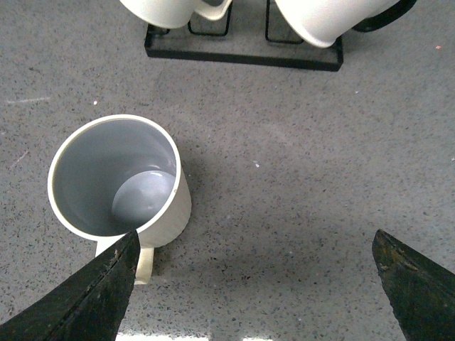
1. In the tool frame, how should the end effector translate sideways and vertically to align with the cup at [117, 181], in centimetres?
10.9 left, then 6.6 down
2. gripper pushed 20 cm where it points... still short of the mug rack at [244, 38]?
yes
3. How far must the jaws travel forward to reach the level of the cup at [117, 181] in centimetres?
14.4
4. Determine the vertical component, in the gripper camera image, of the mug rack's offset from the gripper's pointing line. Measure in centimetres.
4.1 up
